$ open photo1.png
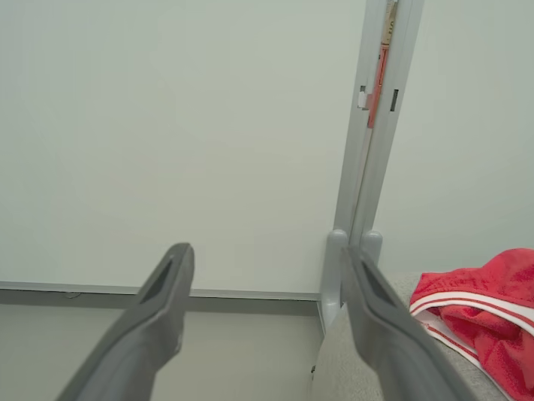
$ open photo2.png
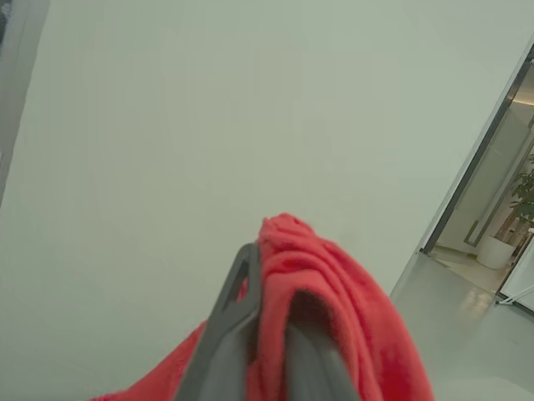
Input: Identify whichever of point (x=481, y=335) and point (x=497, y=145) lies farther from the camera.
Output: The more distant is point (x=497, y=145).
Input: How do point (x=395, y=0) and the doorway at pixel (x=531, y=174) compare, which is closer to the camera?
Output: Point (x=395, y=0) is closer to the camera.
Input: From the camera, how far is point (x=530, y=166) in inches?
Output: It's roughly 152.6 inches from the lens.
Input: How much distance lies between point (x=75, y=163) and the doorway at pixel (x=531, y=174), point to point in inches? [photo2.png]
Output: Somewhere around 176.9 inches.
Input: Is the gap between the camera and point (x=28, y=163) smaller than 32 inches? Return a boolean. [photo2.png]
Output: True
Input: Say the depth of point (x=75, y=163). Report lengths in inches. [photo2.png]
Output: The camera is 19.2 inches from point (x=75, y=163).
